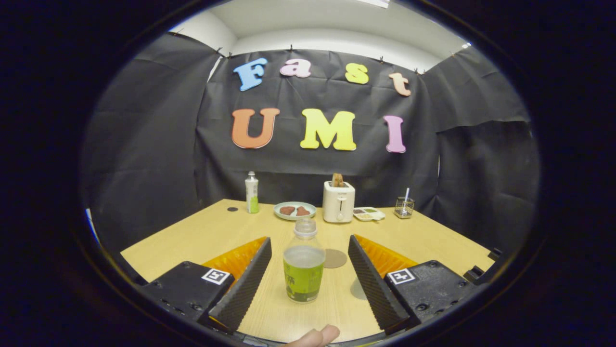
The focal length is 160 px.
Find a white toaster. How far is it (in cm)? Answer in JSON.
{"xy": [339, 201], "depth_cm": 61.0}
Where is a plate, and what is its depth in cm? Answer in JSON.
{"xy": [294, 210], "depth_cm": 73.6}
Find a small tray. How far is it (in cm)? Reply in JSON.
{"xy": [368, 213], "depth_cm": 70.9}
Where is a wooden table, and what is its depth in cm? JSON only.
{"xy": [202, 236], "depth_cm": 35.5}
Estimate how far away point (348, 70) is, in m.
0.889
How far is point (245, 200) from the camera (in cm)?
88.2
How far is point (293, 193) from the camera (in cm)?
90.7
